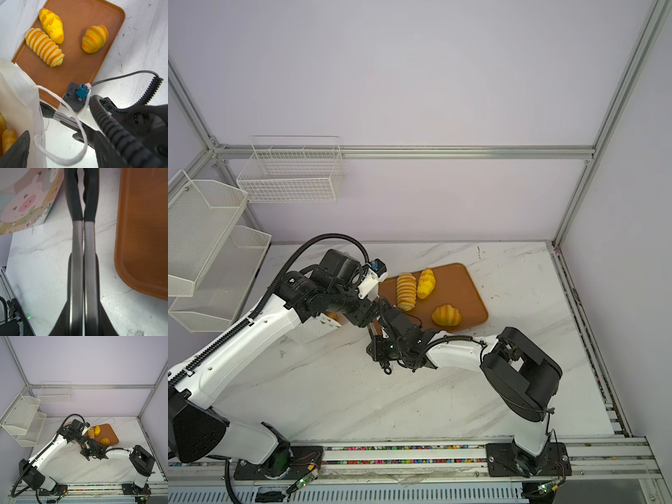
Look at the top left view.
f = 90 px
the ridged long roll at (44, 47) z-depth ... 10.4 inches.
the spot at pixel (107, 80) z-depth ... 13.1 inches.
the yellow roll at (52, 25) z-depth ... 11.1 inches.
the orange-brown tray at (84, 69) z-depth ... 12.6 inches.
